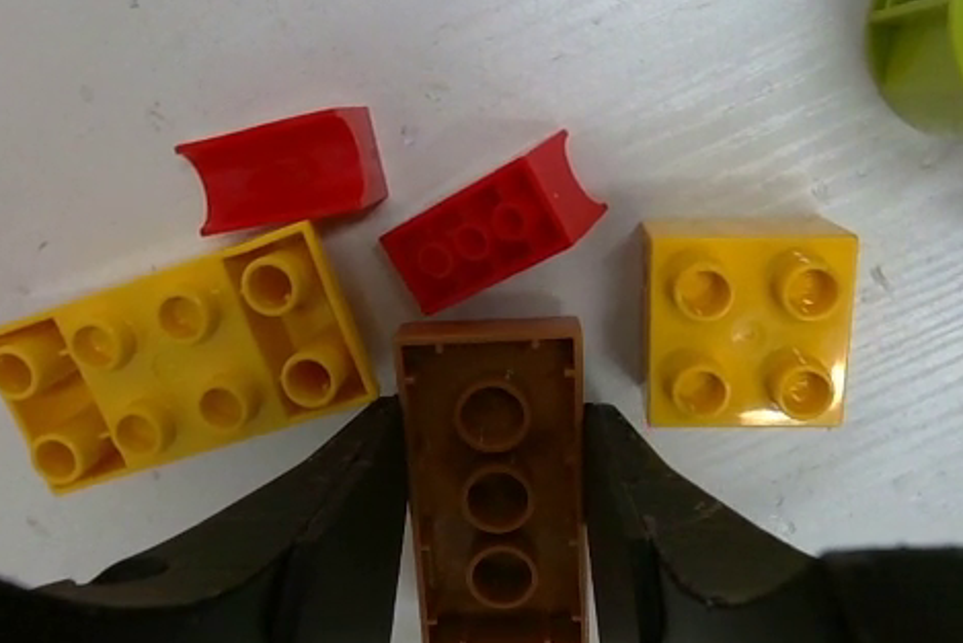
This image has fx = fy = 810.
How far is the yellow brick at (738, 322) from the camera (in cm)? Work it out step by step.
Real size: about 3.1 cm
Edges: (647, 322), (851, 322)
Size in the image = 851 - 647 = 204 px
Distance from the camera = focal length * real size / size in the image = 810 * 3.1 / 204 = 12.3 cm
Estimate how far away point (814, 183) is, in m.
0.136
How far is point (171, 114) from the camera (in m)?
0.139
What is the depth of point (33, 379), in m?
0.131
